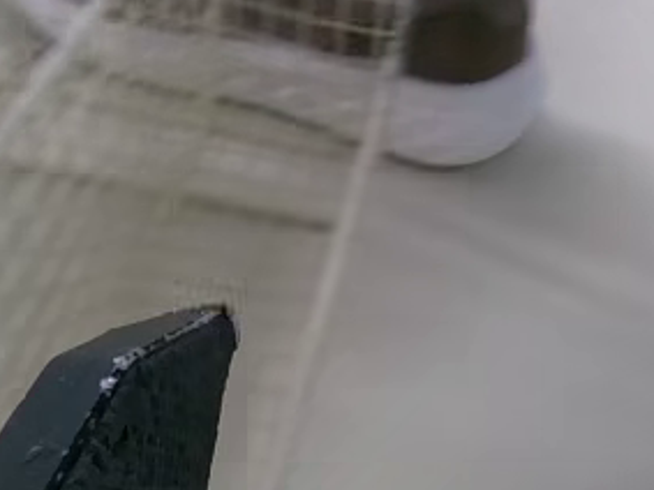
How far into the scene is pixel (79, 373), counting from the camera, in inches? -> 3.0 in
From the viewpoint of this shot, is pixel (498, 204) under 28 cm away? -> nope
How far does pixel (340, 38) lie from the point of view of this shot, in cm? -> 37.7 cm
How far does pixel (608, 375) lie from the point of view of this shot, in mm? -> 329 mm
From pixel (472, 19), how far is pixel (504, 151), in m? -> 0.072 m
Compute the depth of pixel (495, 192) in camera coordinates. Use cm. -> 39.4 cm
